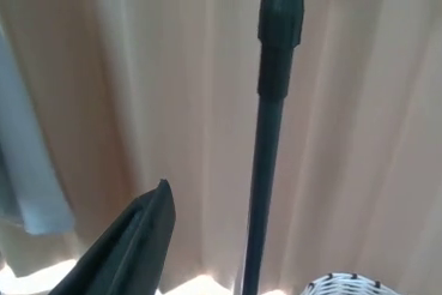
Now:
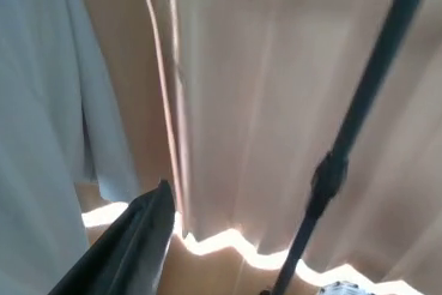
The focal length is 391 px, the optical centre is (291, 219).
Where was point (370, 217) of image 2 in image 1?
[357, 221]
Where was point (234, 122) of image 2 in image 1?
[180, 119]
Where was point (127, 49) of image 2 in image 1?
[47, 43]
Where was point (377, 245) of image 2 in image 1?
[372, 260]
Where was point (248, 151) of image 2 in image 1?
[202, 156]
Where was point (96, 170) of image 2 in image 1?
[16, 193]
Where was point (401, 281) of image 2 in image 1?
out of view
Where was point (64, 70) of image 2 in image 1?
out of view
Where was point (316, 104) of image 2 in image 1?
hidden
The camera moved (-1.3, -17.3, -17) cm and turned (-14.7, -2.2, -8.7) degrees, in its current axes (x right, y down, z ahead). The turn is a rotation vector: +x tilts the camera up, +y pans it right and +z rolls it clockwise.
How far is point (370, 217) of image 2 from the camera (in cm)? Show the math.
Match in image 1: (357, 221)
Lens distortion: small
Corrected for the turn = (357, 221) rotated by (14.7, 2.2, 8.7) degrees = (381, 130)
Shift in y = 130 - 217 = -87 px
Pixels from centre = 130 - 219 = -89 px
Depth = (focal length · move down - pixels from centre · move ahead) / shift = (391 · (-17.3) - (-89) · (-17)) / (-87) = (-6764.3 - 1513) / (-87) = -8277.3 / (-87) = 95.1 cm
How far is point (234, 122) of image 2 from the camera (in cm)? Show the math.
Match in image 1: (180, 119)
Lens distortion: small
Corrected for the turn = (180, 119) rotated by (14.7, 2.2, 8.7) degrees = (211, -13)
Shift in y = -13 - 122 = -135 px
Pixels from centre = -13 - 219 = -232 px
Depth = (focal length · move down - pixels from centre · move ahead) / shift = (391 · (-17.3) - (-232) · (-17)) / (-135) = (-6764.3 - 3944) / (-135) = -10708.3 / (-135) = 79.3 cm
